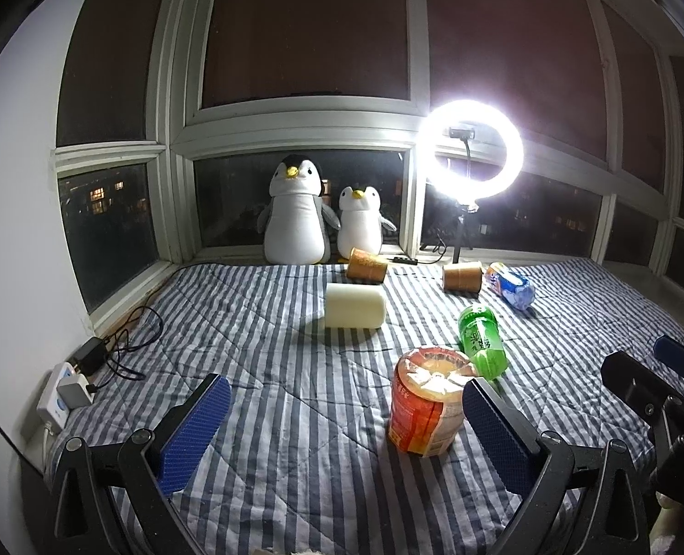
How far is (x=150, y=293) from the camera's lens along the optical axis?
604 millimetres

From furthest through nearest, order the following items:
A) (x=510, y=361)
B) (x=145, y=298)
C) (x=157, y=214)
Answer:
(x=157, y=214)
(x=145, y=298)
(x=510, y=361)

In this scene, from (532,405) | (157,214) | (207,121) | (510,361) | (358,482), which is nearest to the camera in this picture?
(358,482)

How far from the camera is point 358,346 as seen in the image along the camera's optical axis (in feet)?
1.414

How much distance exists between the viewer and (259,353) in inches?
15.93

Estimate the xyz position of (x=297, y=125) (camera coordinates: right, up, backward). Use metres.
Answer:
(-0.120, 0.407, -0.670)

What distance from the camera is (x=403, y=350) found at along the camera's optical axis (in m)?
0.418

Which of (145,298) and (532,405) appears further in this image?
(145,298)

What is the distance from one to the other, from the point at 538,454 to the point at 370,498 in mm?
221

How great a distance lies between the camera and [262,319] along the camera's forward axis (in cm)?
49.6

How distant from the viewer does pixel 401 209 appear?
823 mm

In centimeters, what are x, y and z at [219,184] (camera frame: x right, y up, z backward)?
(-37.6, 29.1, -78.3)

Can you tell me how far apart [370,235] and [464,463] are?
59.4 centimetres

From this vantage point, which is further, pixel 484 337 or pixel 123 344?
pixel 123 344

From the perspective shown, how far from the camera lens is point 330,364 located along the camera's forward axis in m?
0.391

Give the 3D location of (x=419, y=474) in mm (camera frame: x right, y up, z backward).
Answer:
(78, -197, -225)

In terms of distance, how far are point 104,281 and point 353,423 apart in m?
0.659

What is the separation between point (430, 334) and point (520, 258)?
0.653 meters

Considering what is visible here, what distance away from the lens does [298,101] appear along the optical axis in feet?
2.112

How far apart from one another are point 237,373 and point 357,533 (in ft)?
0.872

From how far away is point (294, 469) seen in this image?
236 millimetres

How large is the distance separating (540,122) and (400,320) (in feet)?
2.796

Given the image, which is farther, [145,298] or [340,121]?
[340,121]
